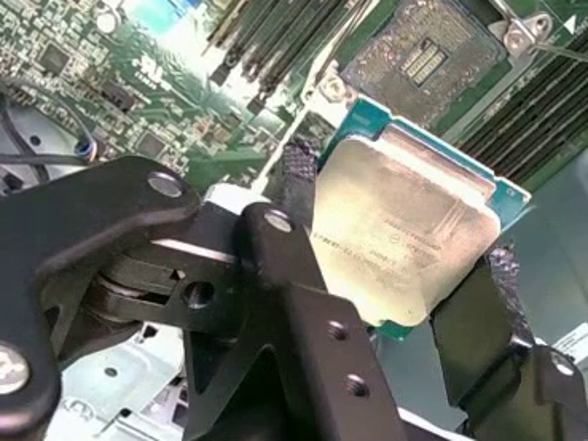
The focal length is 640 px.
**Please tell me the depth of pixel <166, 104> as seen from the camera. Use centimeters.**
31.9 centimeters

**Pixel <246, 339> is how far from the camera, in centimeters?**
9.5 centimeters

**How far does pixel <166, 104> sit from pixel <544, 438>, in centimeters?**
26.4 centimeters

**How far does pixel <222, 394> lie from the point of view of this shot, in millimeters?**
96 millimeters

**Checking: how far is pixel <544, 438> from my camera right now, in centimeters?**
9.1 centimeters

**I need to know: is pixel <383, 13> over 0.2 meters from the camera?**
yep

